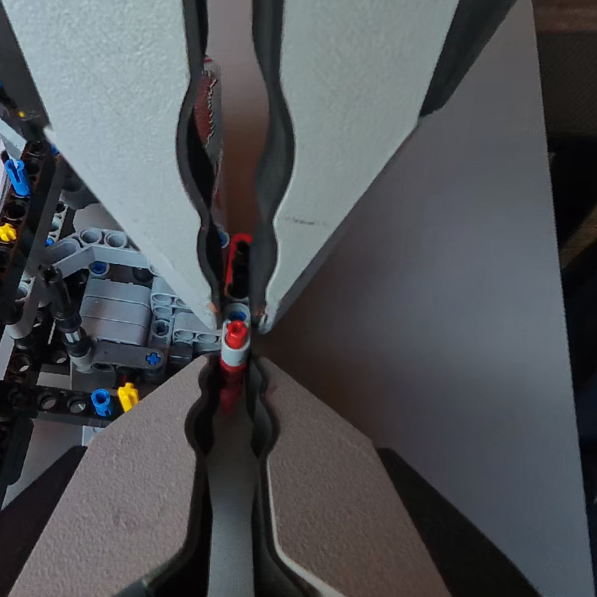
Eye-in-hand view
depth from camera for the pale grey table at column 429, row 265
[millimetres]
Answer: Roughly 199 mm.
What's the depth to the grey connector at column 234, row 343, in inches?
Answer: I'd say 4.6 in.
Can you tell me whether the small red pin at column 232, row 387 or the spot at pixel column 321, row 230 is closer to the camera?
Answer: The spot at pixel column 321, row 230 is closest.
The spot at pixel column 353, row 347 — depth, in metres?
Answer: That's 0.178 m.
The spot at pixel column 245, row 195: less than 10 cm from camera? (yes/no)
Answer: No.
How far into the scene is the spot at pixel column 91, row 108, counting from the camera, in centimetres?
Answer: 7.6 cm or so.
